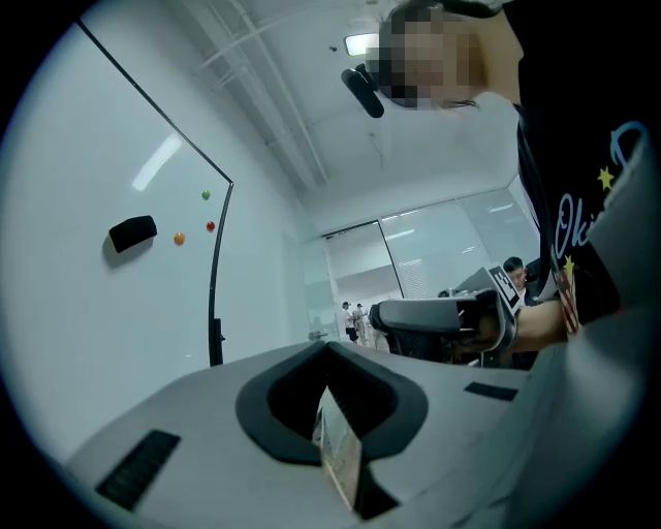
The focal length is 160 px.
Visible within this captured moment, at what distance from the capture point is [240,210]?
109.8 cm

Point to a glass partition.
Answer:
(444, 249)

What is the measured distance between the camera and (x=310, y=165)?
93.41 inches

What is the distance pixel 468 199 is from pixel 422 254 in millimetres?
1304

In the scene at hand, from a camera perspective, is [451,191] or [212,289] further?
[451,191]

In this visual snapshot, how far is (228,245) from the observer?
0.919 m

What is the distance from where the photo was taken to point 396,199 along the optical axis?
2206mm

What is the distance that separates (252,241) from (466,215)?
9.216 ft

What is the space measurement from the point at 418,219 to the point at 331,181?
5.364ft

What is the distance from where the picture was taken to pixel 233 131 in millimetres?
1103

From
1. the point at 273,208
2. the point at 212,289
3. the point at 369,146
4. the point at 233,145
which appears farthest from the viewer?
the point at 369,146

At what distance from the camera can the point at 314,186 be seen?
2.534 meters

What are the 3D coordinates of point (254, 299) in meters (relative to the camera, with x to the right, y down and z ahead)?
(-0.539, 0.272, 1.040)

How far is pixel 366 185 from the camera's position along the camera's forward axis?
7.922ft

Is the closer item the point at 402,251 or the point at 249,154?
the point at 249,154

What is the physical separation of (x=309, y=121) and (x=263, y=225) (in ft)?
5.459

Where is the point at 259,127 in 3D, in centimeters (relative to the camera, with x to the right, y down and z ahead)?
(-92.8, -179.4, 158.1)

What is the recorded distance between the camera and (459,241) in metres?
1.786
